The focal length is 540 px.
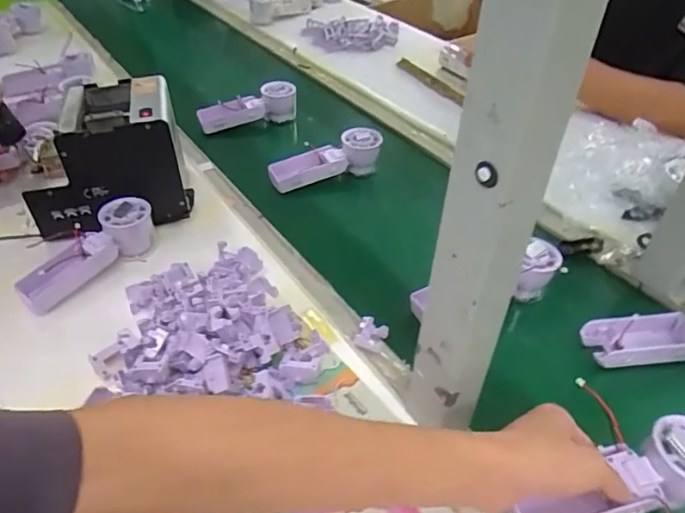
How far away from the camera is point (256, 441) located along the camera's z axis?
0.999 ft

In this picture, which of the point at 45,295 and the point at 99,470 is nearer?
the point at 99,470

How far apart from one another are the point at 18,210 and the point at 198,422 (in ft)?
1.853

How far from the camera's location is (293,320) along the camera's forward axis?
1.766 ft

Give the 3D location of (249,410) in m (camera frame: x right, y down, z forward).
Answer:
(-0.055, 0.089, 0.312)

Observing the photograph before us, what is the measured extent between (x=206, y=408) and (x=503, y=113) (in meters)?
0.226

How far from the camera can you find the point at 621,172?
2.433 ft

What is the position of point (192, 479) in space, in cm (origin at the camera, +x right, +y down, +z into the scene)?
(-8.5, 12.5, 29.9)

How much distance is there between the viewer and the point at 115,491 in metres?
0.276

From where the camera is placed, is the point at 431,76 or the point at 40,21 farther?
the point at 40,21

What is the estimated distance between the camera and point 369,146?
0.790m

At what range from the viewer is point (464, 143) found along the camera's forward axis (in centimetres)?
30.8

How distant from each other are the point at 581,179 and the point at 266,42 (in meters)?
0.809

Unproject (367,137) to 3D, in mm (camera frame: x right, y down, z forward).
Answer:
(35, -172, 785)

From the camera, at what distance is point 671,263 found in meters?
0.620

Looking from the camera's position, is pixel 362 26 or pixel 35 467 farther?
pixel 362 26

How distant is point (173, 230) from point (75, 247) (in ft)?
0.405

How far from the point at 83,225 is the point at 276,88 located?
430 mm

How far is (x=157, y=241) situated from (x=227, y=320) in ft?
0.728

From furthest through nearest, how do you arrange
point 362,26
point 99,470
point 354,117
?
point 362,26 → point 354,117 → point 99,470

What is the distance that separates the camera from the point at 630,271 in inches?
25.93

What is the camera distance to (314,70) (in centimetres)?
108.9

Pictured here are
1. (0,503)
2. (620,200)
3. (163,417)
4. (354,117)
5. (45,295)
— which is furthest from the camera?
(354,117)
